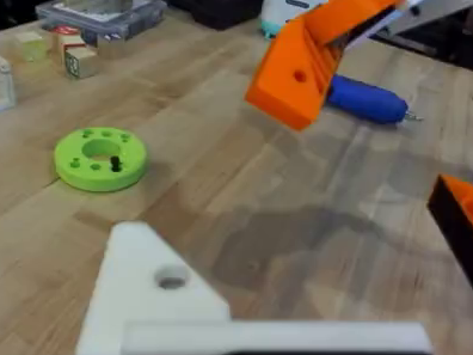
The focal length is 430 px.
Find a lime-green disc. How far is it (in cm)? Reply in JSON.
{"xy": [102, 154], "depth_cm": 45.3}
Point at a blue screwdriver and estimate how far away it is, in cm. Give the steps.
Position in the image: (361, 99)
Endpoints: (370, 120), (379, 89)
Span in pixels = sqrt((379 - 370)**2 + (120 - 89)**2) = 32 px
Physical span ~ 4.3 cm
Depth = focal length * physical span / span in pixels = 430 * 4.3 / 32 = 57.8 cm
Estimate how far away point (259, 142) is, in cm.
52.5
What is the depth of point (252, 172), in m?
0.48
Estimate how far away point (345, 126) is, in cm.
59.4
